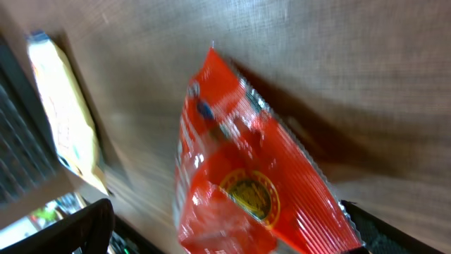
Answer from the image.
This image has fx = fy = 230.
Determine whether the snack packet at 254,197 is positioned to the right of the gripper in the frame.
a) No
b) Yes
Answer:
b) Yes
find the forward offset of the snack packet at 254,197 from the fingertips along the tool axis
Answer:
0.9cm
